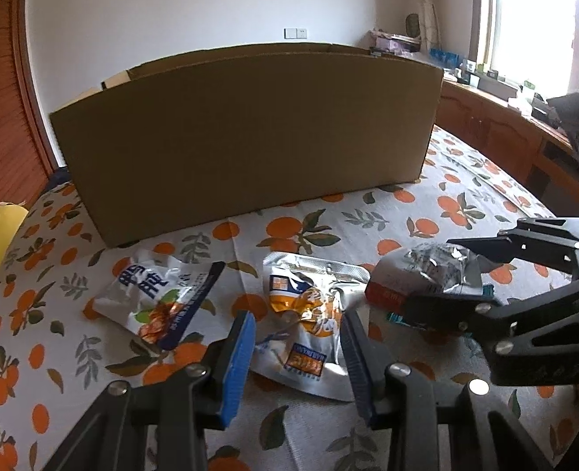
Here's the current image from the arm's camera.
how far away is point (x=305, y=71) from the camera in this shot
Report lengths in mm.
Roughly 151 mm.

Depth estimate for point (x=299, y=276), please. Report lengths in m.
0.154 m or so.

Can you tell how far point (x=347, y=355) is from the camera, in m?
Point (x=347, y=355) sits about 0.099 m away.

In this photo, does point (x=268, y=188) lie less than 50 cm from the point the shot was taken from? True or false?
True

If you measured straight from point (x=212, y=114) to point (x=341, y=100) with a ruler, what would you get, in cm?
Best guess: 8.9 cm.

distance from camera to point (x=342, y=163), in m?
Somewhere near 0.215 m.

